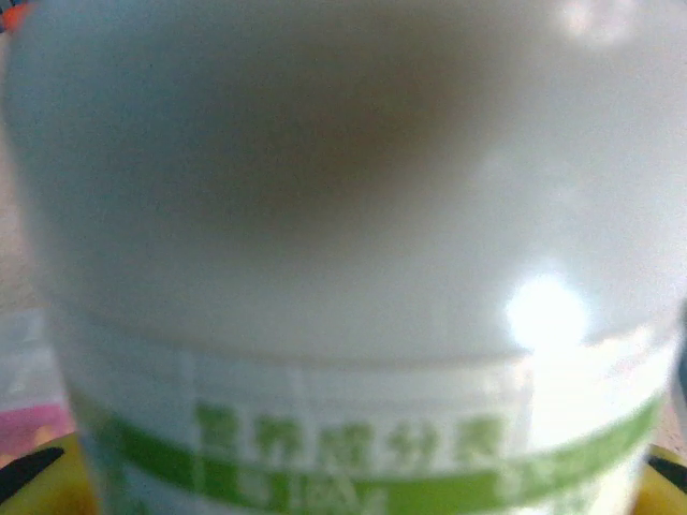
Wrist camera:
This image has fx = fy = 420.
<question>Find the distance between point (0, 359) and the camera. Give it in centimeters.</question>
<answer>23.4 centimeters.</answer>
